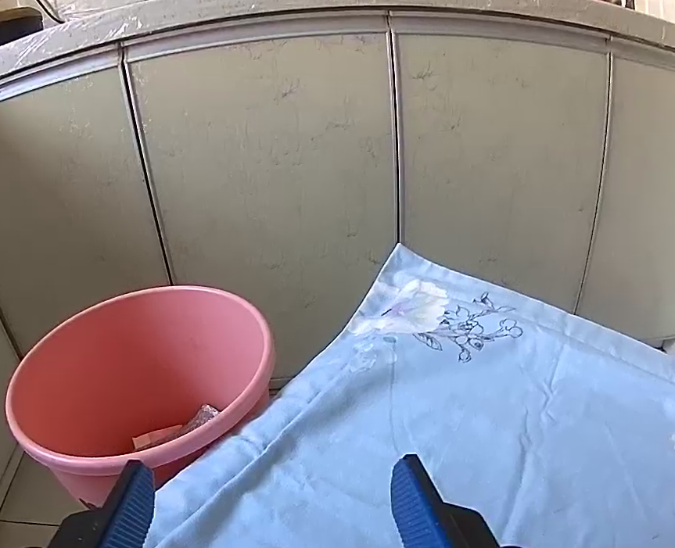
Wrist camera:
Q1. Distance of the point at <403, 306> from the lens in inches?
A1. 15.5

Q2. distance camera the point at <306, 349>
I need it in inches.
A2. 35.5

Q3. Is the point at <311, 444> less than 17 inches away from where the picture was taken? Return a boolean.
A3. true

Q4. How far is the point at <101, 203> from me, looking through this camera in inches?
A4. 28.2

